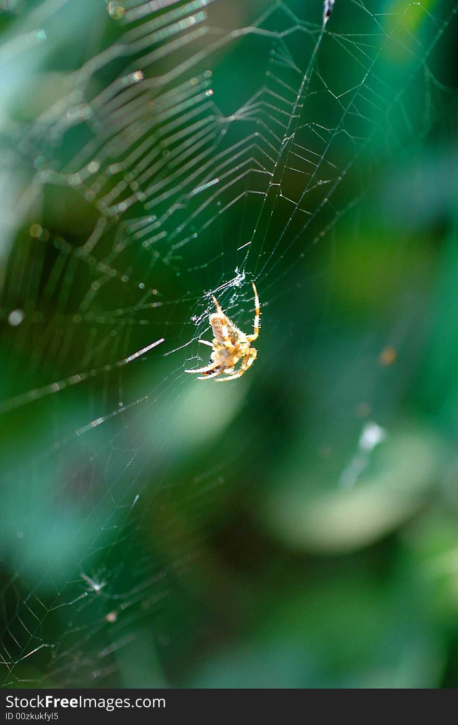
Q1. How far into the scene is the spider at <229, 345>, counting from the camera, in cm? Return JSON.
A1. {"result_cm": 13.4}

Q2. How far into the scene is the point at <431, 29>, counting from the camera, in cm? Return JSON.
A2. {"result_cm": 13.0}

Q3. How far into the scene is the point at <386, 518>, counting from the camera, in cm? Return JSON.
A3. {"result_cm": 13.2}

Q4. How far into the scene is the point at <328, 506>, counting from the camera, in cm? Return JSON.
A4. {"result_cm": 13.4}

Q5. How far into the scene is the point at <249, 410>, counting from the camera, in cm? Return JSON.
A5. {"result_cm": 14.1}

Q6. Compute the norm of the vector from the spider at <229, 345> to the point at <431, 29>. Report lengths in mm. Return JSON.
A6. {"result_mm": 69}

